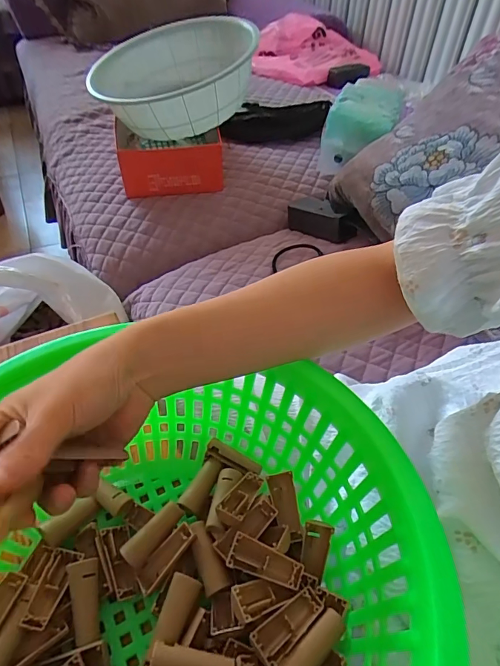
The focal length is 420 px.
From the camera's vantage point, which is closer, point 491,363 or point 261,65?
point 491,363

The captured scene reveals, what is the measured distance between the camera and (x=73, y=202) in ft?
2.829

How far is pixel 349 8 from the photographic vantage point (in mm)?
1923

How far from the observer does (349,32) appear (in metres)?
1.825

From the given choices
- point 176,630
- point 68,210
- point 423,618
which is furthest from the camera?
point 68,210

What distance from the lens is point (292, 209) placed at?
79.7cm

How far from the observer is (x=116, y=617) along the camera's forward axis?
29.5 centimetres

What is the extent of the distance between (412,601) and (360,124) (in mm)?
895

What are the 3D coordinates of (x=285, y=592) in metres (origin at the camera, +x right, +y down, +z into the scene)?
(0.024, 0.171, 0.279)

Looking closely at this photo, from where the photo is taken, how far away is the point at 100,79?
848 mm

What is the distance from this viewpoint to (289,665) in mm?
251

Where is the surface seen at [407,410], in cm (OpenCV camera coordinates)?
(13.6, 6.7, 36.6)

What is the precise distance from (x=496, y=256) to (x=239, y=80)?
0.691 meters

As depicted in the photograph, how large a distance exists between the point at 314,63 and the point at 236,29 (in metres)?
0.719

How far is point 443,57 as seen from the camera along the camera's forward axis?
1326 millimetres

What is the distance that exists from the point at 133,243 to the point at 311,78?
0.988m

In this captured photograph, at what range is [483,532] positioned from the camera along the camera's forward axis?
0.273 m

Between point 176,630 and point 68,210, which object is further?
point 68,210

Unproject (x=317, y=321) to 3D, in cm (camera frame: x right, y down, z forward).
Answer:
(4.6, -0.8, 29.0)

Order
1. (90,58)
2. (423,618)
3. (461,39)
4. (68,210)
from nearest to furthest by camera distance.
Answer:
(423,618)
(68,210)
(461,39)
(90,58)

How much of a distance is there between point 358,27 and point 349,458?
6.908ft

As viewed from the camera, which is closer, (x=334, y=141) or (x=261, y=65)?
(x=334, y=141)

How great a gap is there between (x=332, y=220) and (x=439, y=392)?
0.420m
